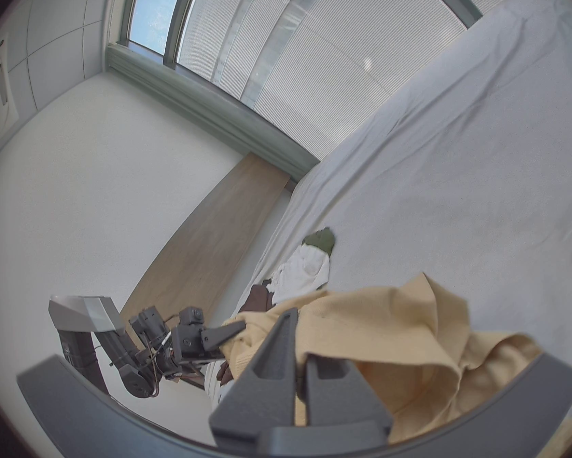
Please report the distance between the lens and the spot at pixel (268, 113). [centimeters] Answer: 118.9 centimeters or so.
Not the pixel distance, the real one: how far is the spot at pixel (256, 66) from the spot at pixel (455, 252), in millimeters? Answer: About 1449 millimeters.
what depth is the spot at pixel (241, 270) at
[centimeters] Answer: Depth: 99.2 centimeters.
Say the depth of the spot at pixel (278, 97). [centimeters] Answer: 106.9 centimeters or so.
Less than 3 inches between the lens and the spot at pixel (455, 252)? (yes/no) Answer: no
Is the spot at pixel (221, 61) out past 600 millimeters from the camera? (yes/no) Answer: yes
